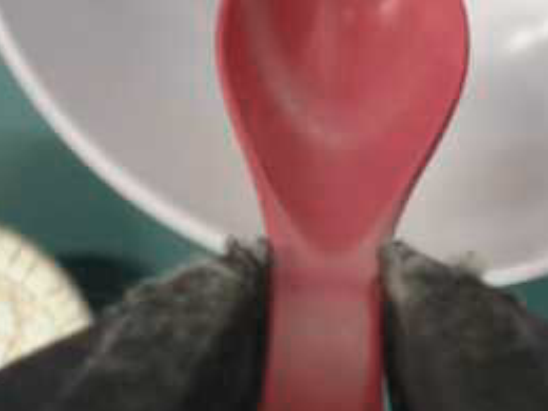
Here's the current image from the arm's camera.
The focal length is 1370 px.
depth reading for the point at <285, 95>: 17.9 centimeters.
estimated depth of the scoop at <342, 64>: 18.4 centimeters.
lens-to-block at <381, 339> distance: Block not found.
